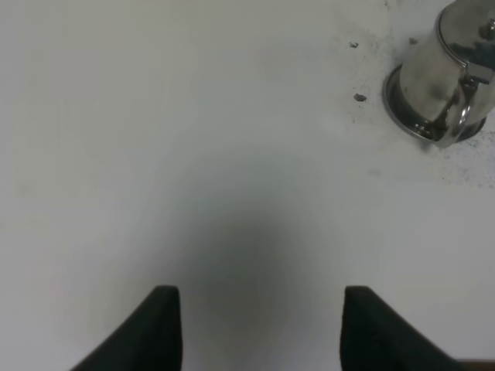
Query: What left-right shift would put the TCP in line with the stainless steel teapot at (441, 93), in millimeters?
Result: 150 mm to the right
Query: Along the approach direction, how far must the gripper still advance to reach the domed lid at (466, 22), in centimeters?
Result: 27.4 cm
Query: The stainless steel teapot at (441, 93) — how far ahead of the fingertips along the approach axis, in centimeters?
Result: 27.4 cm
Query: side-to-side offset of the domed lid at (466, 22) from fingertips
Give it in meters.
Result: 0.160 m to the right
